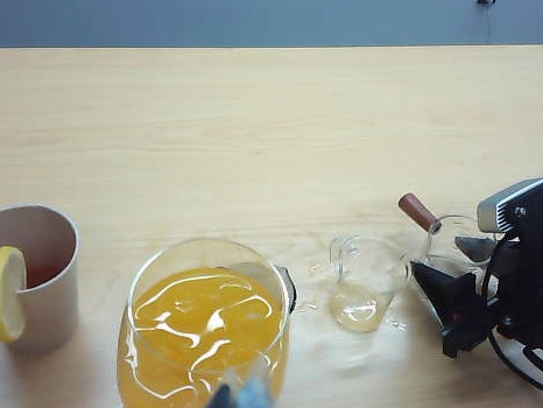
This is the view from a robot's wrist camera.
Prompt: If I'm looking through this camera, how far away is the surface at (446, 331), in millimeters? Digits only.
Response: 402

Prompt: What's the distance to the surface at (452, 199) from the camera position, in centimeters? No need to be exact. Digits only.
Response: 58

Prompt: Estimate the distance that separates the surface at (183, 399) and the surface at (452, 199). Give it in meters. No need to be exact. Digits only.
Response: 0.45

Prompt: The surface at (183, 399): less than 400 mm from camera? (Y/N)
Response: Y

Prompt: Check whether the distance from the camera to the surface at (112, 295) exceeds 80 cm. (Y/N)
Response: N

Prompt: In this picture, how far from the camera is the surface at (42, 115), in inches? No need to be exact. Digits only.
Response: 23

